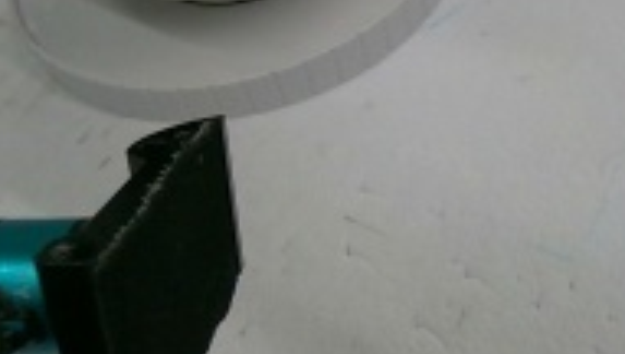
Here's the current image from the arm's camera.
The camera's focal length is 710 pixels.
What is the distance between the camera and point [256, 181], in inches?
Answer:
8.7 in
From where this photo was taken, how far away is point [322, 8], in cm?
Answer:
24.2 cm
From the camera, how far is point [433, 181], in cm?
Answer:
20.7 cm
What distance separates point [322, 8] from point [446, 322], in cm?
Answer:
11.7 cm
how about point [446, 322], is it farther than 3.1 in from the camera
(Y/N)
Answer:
Y
